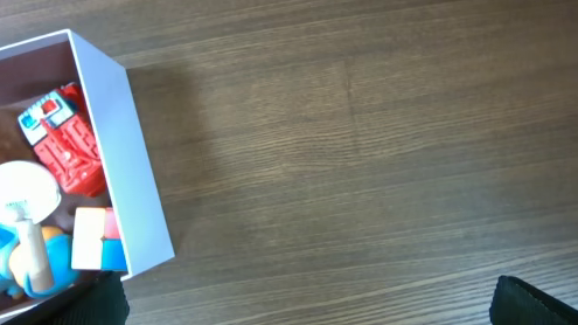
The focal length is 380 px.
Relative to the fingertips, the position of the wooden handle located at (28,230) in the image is higher.
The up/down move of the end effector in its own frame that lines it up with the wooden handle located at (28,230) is 0.10 metres down.
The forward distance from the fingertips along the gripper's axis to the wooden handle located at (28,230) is 0.16 metres.
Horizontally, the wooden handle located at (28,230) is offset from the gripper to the left.
